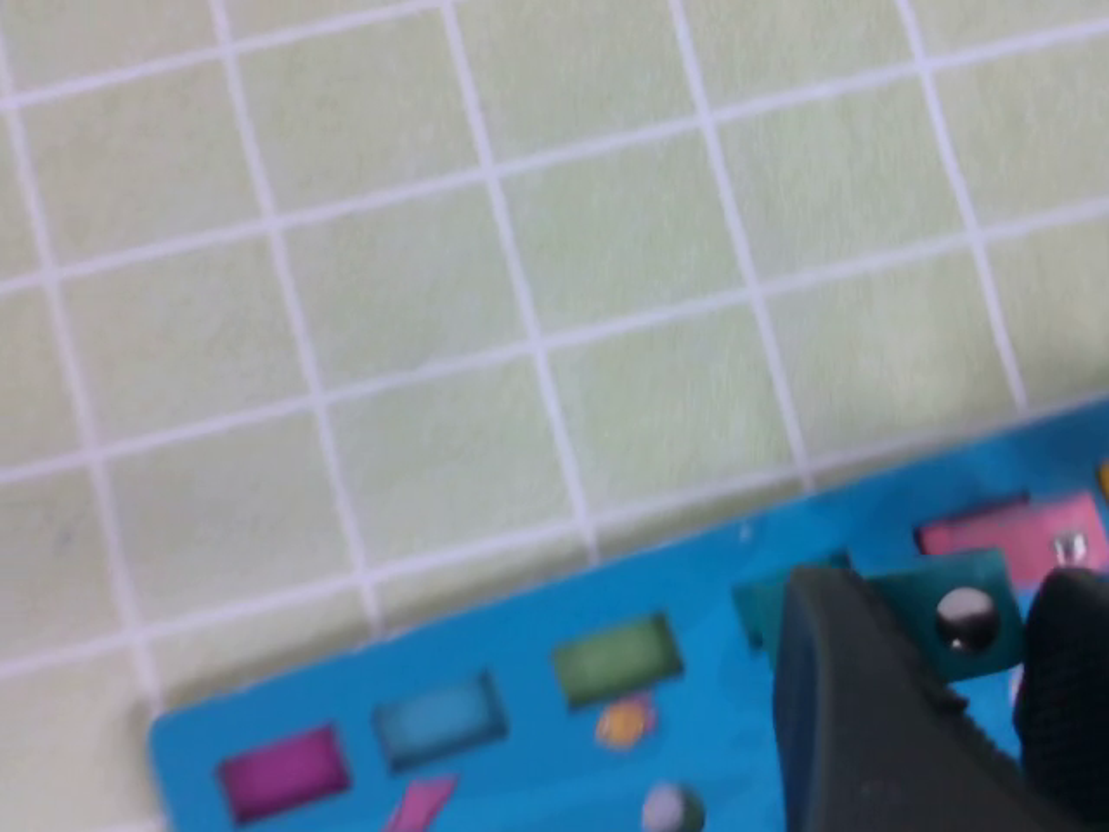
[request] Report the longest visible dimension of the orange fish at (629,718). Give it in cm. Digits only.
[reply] 1.3
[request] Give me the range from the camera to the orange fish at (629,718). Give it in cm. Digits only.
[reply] 21.5
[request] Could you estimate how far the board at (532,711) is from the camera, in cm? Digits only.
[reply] 21.5
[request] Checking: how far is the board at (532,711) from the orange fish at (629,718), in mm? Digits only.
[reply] 20
